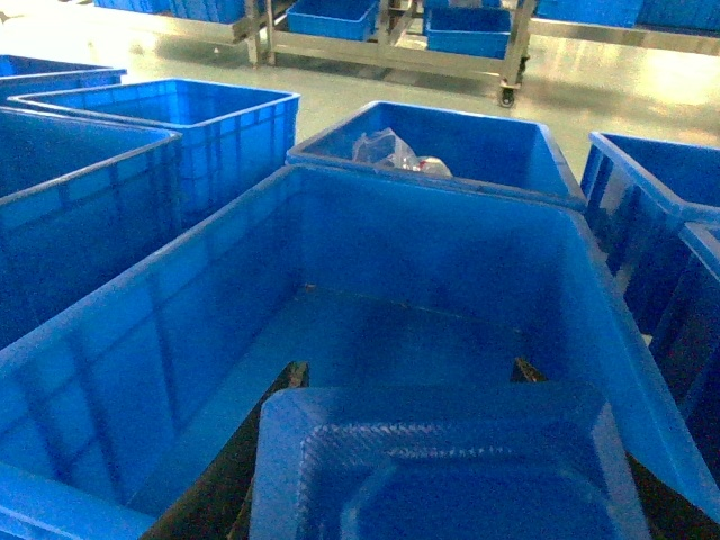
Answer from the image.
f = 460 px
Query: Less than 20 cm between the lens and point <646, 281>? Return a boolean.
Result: false
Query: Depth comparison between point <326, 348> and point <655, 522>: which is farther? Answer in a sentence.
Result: It's point <326, 348>.
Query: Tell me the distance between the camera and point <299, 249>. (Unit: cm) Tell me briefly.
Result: Roughly 55.5 cm.
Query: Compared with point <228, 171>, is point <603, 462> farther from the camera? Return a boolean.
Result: false
